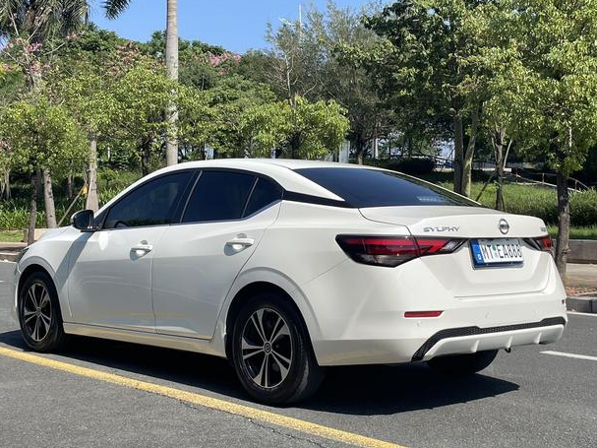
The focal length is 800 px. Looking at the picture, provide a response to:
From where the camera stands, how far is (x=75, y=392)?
18.2 ft

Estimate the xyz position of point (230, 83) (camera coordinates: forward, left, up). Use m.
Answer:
(45.76, 3.88, 8.04)

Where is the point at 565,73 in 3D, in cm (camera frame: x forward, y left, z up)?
(1257, -418, 236)

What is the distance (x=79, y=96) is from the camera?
23.7m

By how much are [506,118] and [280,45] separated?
3329cm

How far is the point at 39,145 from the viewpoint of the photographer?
21.6 meters

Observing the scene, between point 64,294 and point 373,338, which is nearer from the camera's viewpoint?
point 373,338

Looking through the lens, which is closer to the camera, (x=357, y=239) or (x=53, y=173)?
(x=357, y=239)

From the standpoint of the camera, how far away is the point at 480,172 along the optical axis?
48829 millimetres

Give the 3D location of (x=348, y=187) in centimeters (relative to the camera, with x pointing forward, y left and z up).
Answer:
(538, -34, 24)

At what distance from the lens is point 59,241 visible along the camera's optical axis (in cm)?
680

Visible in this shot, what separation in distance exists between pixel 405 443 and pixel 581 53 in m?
9.38

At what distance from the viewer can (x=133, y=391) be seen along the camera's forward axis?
558 cm

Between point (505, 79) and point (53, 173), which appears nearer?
point (505, 79)

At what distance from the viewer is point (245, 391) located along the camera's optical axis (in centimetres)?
546

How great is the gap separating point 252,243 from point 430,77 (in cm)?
2371

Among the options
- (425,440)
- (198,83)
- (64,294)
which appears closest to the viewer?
(425,440)

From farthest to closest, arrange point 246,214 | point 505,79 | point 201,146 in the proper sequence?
point 201,146 → point 505,79 → point 246,214

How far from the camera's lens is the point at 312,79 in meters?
44.3

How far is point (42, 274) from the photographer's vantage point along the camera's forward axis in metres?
6.94

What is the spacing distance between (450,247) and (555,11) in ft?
29.1

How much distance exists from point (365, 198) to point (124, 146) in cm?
1765

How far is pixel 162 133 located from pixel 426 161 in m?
31.7
